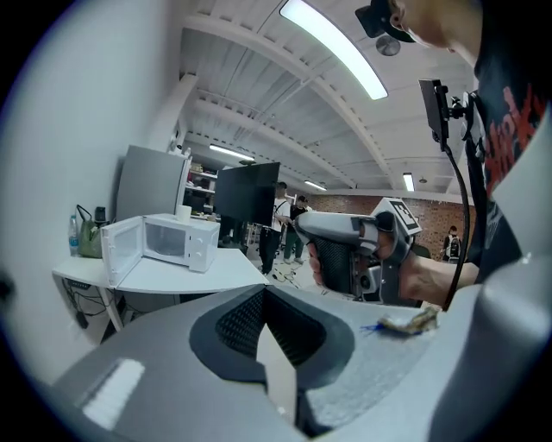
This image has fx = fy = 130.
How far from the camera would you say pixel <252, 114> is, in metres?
2.13 m
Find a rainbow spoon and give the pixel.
rainbow spoon not found
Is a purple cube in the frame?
no
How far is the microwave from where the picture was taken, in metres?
0.80 m
